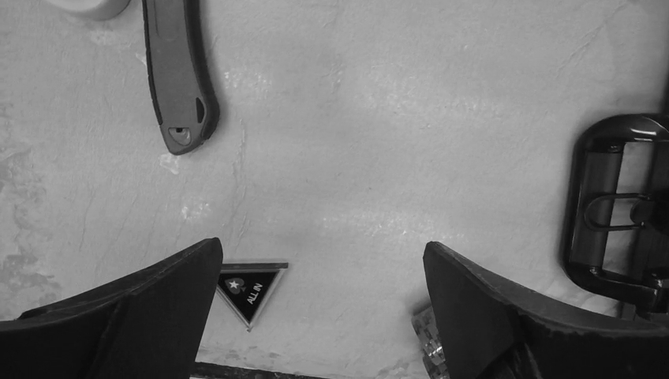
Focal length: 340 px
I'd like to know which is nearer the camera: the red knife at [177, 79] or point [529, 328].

point [529, 328]

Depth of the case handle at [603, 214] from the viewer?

around 24.7 centimeters

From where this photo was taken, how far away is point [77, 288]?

around 27.9 centimeters

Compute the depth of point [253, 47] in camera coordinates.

around 23.0 centimeters

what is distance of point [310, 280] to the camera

around 28.3 centimeters

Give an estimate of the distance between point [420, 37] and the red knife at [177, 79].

around 16.3 centimeters

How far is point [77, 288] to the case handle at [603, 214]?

around 41.7 centimeters

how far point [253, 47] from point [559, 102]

around 22.2 centimeters

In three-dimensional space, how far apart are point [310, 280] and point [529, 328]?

around 22.8 centimeters

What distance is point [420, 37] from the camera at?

around 23.1 centimeters

